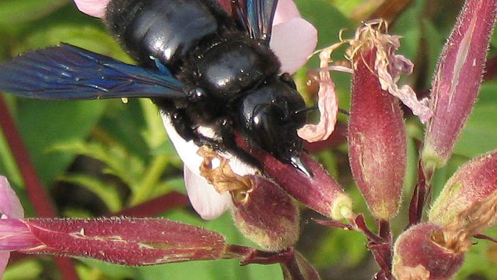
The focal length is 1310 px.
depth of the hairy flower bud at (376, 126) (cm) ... 11.4
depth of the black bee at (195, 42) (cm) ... 11.2
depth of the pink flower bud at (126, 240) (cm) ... 11.2
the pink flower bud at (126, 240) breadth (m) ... 0.004
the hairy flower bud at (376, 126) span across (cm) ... 0.5
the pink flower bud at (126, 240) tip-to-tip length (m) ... 0.017
